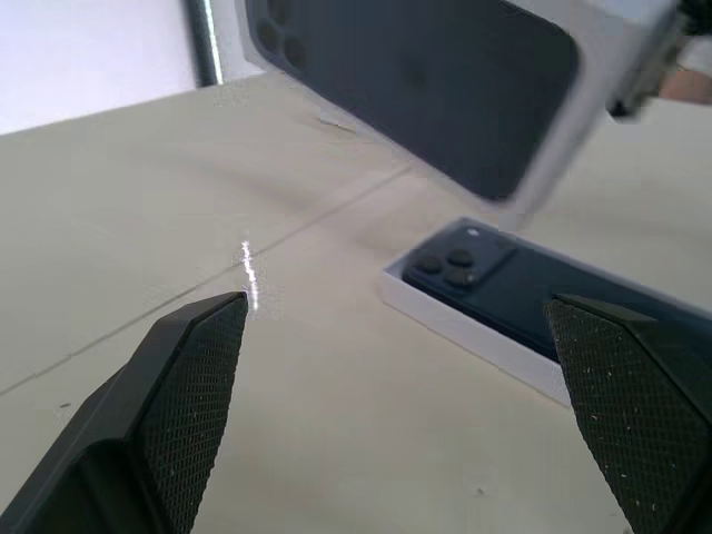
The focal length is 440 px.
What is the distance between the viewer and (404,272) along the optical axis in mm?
253

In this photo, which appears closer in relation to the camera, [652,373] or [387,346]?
[652,373]

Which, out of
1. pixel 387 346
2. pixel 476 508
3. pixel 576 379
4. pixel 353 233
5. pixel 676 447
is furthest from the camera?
pixel 353 233

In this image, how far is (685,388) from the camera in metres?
0.062

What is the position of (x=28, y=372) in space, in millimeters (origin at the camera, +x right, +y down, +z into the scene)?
(-164, 51, 216)

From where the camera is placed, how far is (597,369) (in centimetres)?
8.2

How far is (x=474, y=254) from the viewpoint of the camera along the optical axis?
264mm

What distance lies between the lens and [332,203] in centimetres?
36.5

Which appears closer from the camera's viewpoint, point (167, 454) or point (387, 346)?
point (167, 454)

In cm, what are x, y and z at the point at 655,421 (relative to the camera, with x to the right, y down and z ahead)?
(4.6, 2.3, 6.6)

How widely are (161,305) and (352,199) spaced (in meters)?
0.177

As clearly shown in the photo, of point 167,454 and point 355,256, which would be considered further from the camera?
point 355,256

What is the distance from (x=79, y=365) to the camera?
21.9cm

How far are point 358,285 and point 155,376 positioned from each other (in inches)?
8.23

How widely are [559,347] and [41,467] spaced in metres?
0.096

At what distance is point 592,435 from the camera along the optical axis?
8.3cm

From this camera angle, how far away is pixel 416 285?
24.7 centimetres

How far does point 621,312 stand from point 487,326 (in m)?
0.143

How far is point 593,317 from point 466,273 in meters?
0.167

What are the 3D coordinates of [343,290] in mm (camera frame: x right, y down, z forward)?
(-8, 13, 266)

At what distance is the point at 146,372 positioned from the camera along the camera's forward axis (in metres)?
0.065

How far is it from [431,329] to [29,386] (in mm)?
201

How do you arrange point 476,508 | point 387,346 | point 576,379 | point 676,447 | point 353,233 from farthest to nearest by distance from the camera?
point 353,233 → point 387,346 → point 476,508 → point 576,379 → point 676,447
